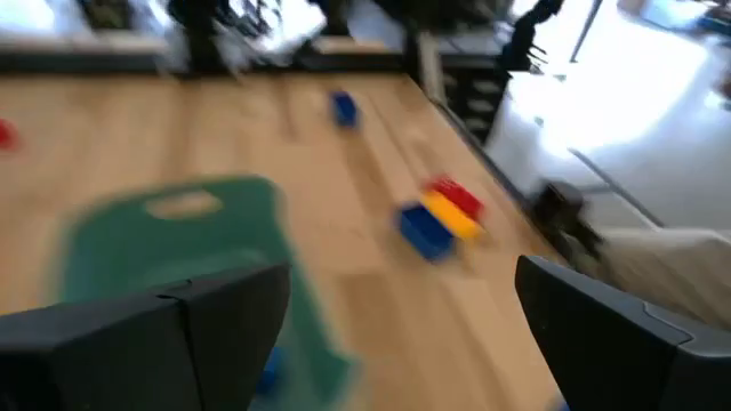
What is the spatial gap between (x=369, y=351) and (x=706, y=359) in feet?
0.84

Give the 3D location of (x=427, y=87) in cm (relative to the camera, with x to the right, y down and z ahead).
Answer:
(10.1, -21.0, 63.6)

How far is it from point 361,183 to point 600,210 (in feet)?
5.59

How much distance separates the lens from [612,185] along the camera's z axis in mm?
1920

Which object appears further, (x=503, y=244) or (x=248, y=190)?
(x=503, y=244)

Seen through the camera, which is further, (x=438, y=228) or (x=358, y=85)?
(x=358, y=85)

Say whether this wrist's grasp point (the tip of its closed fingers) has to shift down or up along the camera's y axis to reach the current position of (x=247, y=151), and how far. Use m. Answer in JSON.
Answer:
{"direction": "up", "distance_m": 0.092}

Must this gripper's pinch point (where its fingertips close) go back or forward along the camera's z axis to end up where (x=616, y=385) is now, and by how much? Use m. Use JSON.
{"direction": "back", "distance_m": 0.041}

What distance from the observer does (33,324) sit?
0.05 meters

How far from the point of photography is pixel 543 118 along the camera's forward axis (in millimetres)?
2414

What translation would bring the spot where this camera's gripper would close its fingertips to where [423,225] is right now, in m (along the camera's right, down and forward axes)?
(0.044, -0.002, 0.265)

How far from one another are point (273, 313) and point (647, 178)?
2.46 m

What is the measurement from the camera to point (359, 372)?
0.897 ft

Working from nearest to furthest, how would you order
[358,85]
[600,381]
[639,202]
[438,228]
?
[600,381] < [438,228] < [358,85] < [639,202]

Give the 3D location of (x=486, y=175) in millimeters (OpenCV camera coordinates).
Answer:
(152, -44, 482)

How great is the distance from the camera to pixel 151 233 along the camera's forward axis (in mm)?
290

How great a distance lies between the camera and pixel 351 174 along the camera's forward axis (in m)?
0.45

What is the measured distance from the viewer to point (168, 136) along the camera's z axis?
47.2 centimetres

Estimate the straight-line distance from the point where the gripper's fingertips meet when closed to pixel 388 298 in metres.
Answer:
0.22

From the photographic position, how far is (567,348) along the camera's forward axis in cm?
8.3

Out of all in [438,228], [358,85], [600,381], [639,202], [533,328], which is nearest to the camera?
[600,381]

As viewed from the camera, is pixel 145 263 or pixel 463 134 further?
pixel 463 134

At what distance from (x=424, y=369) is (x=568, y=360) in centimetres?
21.6

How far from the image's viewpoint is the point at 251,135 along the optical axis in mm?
494

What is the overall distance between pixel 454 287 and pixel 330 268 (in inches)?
4.53

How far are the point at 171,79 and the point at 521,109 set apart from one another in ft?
7.79

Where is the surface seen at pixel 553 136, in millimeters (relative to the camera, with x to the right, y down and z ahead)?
(1120, -441, 2238)
